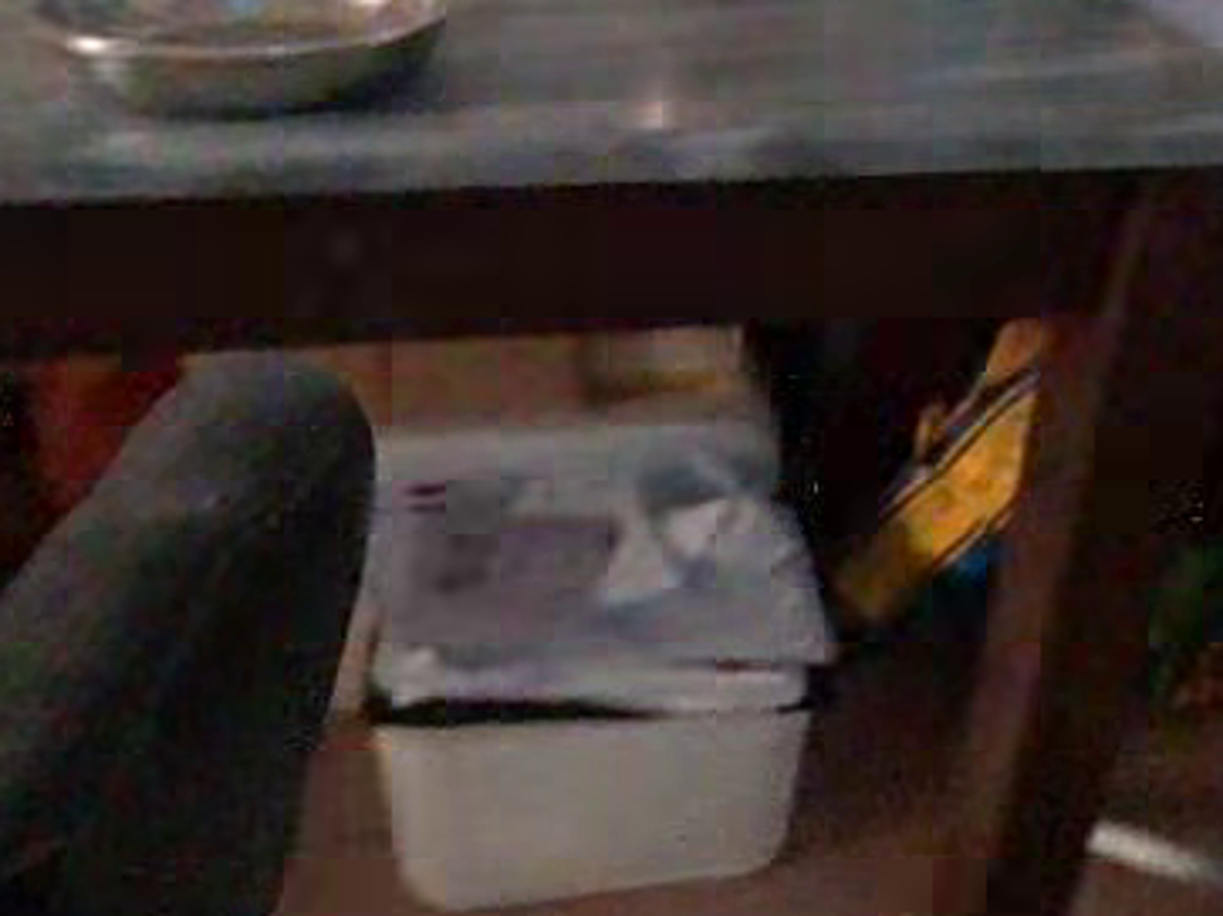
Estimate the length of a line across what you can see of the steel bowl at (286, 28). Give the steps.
Actual size ≈ 13.4 cm
Opposite edges: (42, 28), (440, 28)
Size in pixels = 440 - 42 = 398 px
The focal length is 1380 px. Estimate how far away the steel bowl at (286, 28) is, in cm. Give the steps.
Distance = focal length × actual size / size in pixels = 1380 × 13.4 / 398 = 46.5 cm
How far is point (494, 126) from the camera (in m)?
0.48
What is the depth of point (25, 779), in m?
0.06
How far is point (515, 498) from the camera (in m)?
1.00
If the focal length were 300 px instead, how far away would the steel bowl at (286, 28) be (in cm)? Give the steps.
Distance = focal length × actual size / size in pixels = 300 × 13.4 / 398 = 10.1 cm
